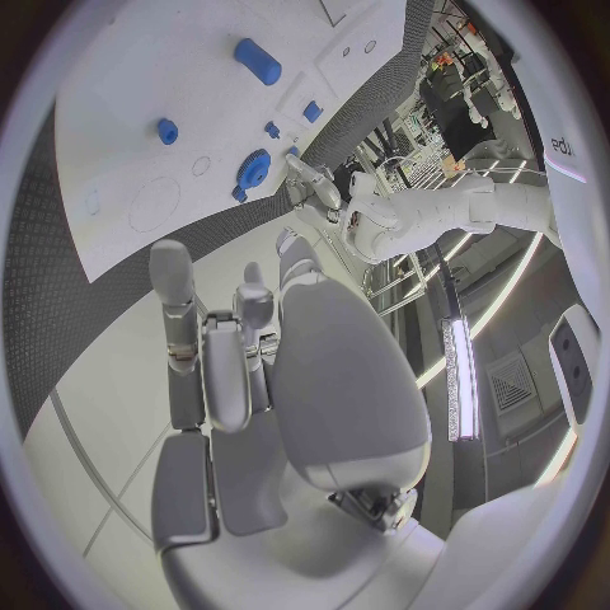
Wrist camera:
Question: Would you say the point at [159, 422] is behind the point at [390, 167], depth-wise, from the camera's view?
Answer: Yes.

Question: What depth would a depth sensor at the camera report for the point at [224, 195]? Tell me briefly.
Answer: About 24.8 cm from the camera.

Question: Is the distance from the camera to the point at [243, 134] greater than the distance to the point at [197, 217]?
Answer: No.

